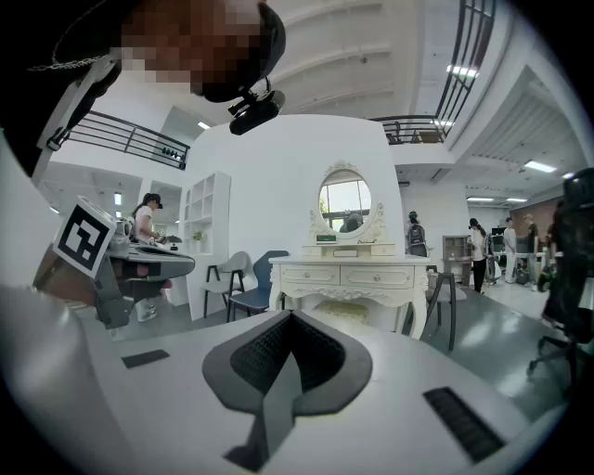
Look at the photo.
- Measure the white shelf seen at (210,237) to the blue chair seen at (264,279), straight line. Answer in metres. No need to be exact.
- Roughly 1.0 m in a straight line.
- Tell me if the white dressing table seen at (352,276) is beyond 0.4 m from the camera. Return a boolean.
- True
- Along the viewing direction, how far away is the white shelf seen at (210,237)? Answer in metres. No need to be exact.
- 1.7 m or so.
- Distance of the blue chair seen at (264,279) from the lens? Answer in metres. No need to be exact.
- The camera is 1.4 m from the blue chair seen at (264,279).
